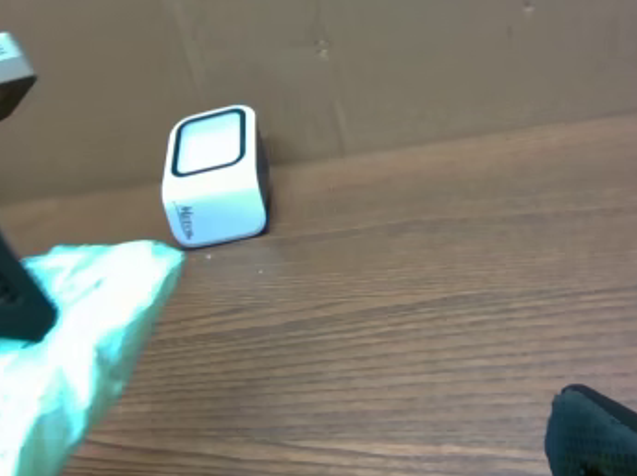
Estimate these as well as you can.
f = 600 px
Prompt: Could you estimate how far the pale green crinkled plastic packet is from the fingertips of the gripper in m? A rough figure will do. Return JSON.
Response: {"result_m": 0.13}

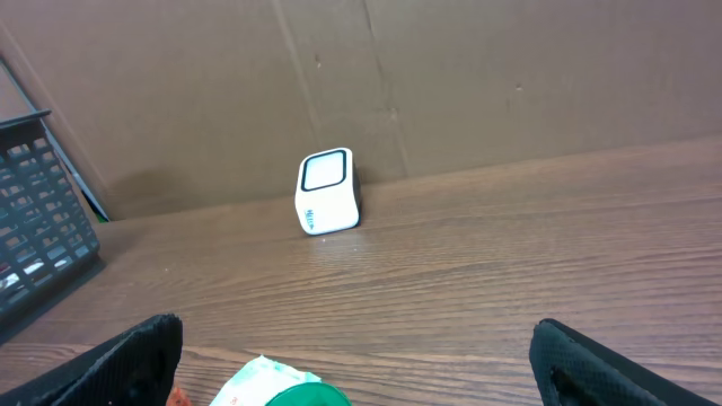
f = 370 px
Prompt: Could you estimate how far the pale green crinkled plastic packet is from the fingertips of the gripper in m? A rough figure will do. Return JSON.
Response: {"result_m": 0.23}

